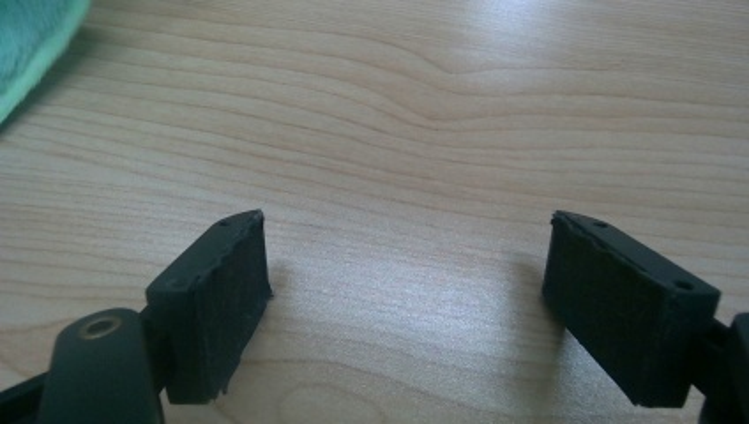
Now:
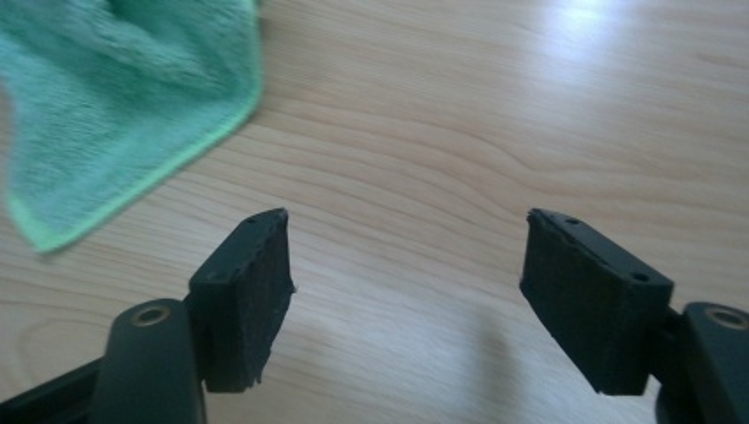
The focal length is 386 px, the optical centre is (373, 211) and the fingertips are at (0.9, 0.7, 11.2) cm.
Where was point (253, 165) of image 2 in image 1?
[133, 92]
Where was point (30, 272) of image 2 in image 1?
out of view
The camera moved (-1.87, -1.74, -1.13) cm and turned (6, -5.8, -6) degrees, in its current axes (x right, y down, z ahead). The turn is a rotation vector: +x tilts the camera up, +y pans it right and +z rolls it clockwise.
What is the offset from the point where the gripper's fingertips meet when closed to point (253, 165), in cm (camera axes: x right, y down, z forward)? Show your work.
Same point in image 1: (133, 92)
Lens distortion: small
Without the rotation = (133, 92) rotated by (-6, 5.8, 6) degrees = (200, 120)
Disparity in x = 200 - 253 = -53 px
Pixels from centre = 200 - 373 = -173 px
Depth = (focal length * move right - pixels from centre * move ahead) / disparity = (386 * (-1.87) - (-173) * (-1.13)) / (-53) = (-721.82 - 195.49) / (-53) = -917.31 / (-53) = 17.3 cm
Right of the camera = (x - centre x) * depth / focal length = (253 - 373) * 17.3 / 386 = -5.4 cm
Down from the camera = (y - centre y) * depth / focal length = (165 - 211) * 17.3 / 386 = -2.1 cm
From the fingertips = (right, down, depth) - fingertips = (-5.4, -2.1, 17.3) - (0.9, 0.7, 11.2) = (-6.3, -2.8, 6.1) cm
Is that point where the fingertips would close? no
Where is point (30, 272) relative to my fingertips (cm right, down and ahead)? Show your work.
Same point in image 1: out of view, so can't triangulate
Depth by eye ~ 13.6 cm
Right of the camera = (x - centre x) * depth / focal length = (30 - 373) * 13.6 / 386 = -12.1 cm
Down from the camera = (y - centre y) * depth / focal length = (272 - 211) * 13.6 / 386 = 2.1 cm
From the fingertips = (right, down, depth) - fingertips = (-12.1, 2.1, 13.6) - (0.9, 0.7, 11.2) = (-13.0, 1.4, 2.4) cm
Is that point where the fingertips would close? no
